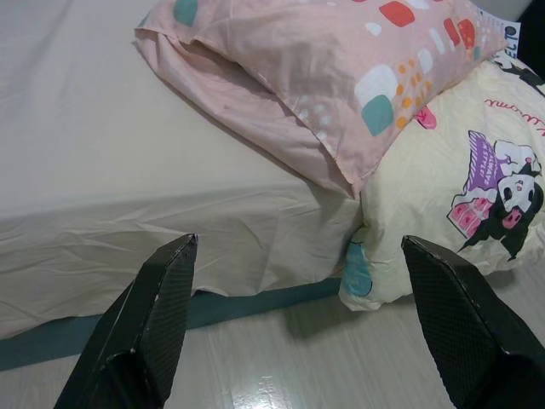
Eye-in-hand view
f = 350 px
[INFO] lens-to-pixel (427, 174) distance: 50.6 centimeters
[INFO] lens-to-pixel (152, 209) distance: 40.6 centimeters
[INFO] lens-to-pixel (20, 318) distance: 44.4 centimeters
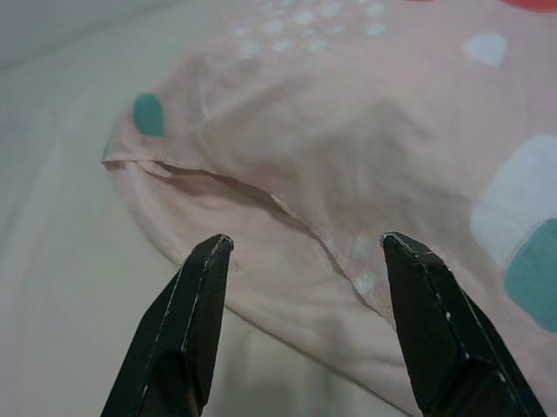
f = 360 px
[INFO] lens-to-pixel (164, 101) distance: 32.3 centimeters
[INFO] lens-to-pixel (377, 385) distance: 21.9 centimeters
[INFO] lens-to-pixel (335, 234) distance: 24.3 centimeters
